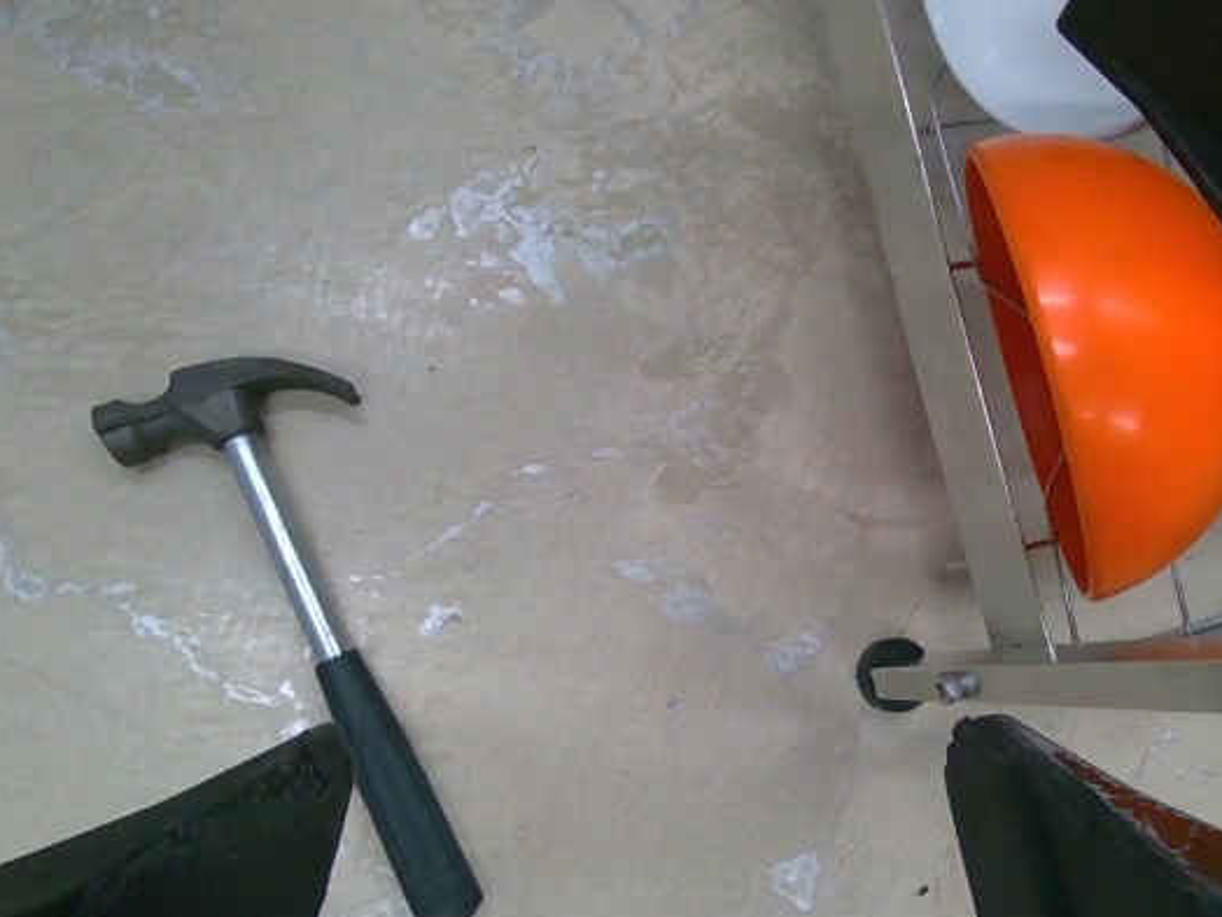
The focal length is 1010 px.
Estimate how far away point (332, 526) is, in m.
0.283
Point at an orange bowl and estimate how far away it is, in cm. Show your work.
Position in the image: (1153, 344)
Endpoints: (1101, 144), (1208, 526)
Size in the image = sqrt((1208 - 1101)**2 + (526 - 144)**2) = 397 px
Actual size ~ 9.0 cm
Distance from the camera = focal length * actual size / size in the image = 1010 * 9.0 / 397 = 22.9 cm
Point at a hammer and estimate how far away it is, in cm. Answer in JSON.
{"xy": [206, 409], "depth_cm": 26.3}
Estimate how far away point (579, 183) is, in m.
0.308
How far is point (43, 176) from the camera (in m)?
0.272
